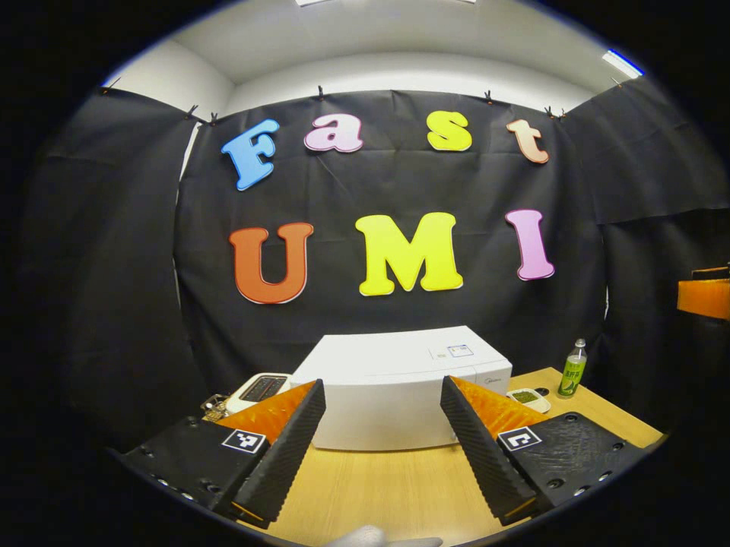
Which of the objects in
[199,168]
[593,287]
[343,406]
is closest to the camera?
[343,406]

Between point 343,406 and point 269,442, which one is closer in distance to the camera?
point 269,442

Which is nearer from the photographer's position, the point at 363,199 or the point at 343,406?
the point at 343,406

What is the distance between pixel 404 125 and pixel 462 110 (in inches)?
12.00

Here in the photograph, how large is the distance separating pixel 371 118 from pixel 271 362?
1084 millimetres

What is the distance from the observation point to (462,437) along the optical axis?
8.7 cm

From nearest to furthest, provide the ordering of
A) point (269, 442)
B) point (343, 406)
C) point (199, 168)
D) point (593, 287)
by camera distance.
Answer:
1. point (269, 442)
2. point (343, 406)
3. point (593, 287)
4. point (199, 168)

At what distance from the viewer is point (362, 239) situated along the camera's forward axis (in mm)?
771

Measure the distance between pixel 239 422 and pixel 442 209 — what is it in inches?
32.54

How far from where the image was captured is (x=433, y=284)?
29.71 inches

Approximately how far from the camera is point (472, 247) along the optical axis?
2.472 feet

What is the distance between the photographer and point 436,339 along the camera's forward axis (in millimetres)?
511

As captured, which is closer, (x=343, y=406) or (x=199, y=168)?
(x=343, y=406)

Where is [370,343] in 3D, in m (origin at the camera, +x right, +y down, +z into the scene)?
(0.011, 0.179, 0.524)

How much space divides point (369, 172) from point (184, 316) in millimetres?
891

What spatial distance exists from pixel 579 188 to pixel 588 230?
198mm

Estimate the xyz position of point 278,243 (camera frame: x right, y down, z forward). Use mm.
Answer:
(-287, -113, 765)

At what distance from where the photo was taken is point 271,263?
0.76 metres

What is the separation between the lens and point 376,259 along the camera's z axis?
766mm

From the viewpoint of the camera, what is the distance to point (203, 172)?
75.1 cm

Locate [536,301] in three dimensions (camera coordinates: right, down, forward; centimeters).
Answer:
(61.4, 11.6, 71.2)

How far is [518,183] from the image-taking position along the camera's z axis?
0.73 metres

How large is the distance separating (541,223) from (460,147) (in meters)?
0.45
